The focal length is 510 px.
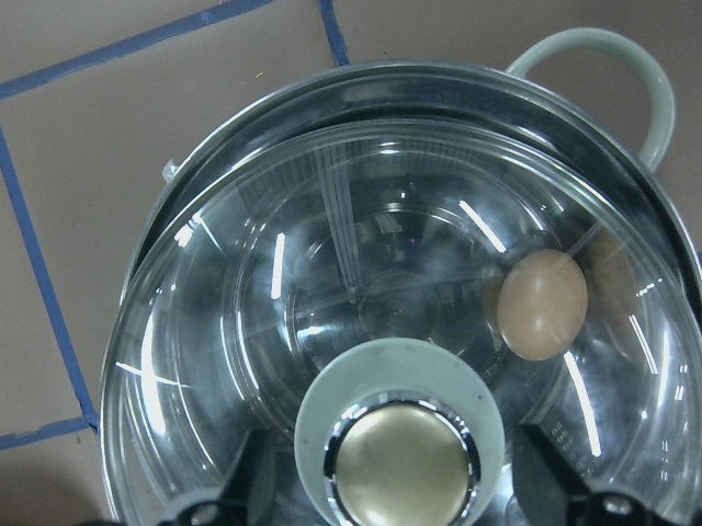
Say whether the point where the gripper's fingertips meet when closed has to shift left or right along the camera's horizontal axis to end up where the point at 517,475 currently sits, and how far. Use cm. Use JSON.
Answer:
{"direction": "right", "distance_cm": 3.5}

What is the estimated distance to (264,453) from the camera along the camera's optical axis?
134 mm

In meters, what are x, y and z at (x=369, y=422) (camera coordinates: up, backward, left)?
(-0.045, -0.141, -0.003)

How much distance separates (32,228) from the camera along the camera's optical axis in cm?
35.1

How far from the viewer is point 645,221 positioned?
19.5cm

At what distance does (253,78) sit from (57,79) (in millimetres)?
136

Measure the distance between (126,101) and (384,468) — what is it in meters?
0.303

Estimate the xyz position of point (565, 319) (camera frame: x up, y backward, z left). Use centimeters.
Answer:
(-2.9, -24.7, -10.1)

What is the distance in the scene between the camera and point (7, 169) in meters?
0.349

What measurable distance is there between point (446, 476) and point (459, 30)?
0.889 feet

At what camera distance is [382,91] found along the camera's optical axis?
0.652 feet

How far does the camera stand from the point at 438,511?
0.140m

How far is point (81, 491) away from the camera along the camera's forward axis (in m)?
0.367

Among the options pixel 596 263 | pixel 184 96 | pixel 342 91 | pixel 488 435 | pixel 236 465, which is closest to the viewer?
pixel 236 465

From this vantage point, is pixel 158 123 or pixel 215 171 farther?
pixel 158 123

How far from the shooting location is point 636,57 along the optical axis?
197mm

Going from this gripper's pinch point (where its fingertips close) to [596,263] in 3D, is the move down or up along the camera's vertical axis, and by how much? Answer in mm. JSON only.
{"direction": "up", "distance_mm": 58}

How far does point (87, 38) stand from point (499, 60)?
0.887ft

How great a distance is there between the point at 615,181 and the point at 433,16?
17.9 cm

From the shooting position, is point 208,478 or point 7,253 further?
point 7,253

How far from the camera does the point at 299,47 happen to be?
325 millimetres

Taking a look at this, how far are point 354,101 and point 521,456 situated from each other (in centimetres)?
14.0

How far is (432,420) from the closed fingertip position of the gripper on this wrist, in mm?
27

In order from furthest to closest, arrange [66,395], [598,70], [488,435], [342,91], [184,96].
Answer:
[66,395]
[184,96]
[598,70]
[342,91]
[488,435]

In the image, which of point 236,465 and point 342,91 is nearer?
point 236,465

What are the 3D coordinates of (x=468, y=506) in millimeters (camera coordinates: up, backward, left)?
(-69, -141, -31)

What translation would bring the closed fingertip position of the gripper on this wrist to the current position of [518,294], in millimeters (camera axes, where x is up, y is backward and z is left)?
(43, -94, -70)
